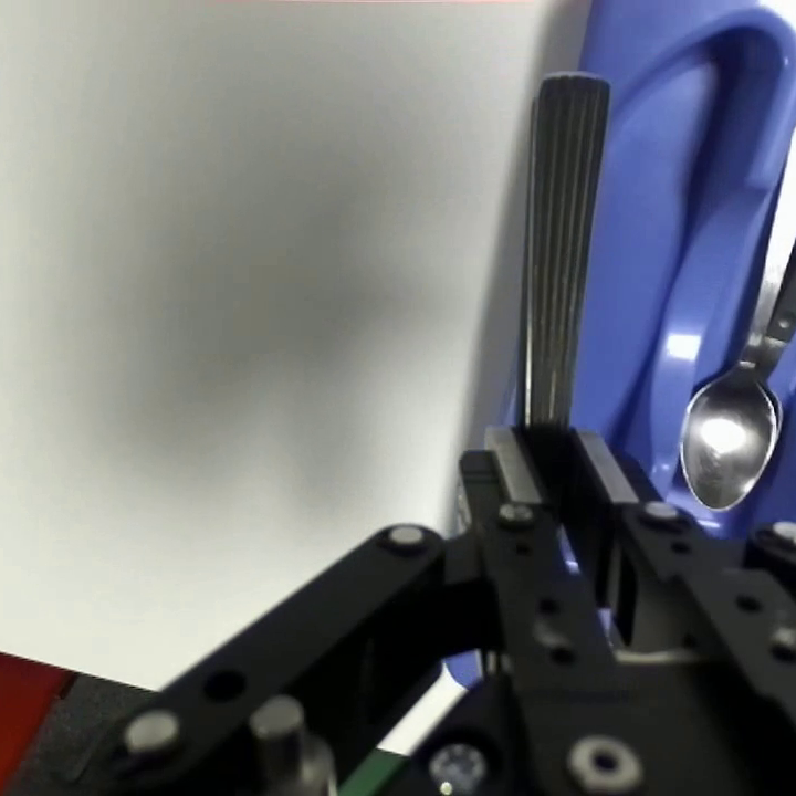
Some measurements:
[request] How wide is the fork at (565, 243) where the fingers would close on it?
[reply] Maybe 0.5 inches.
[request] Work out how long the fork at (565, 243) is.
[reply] It measures roughly 2.8 inches.
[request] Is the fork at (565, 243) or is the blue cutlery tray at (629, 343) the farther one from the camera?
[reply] I think the blue cutlery tray.
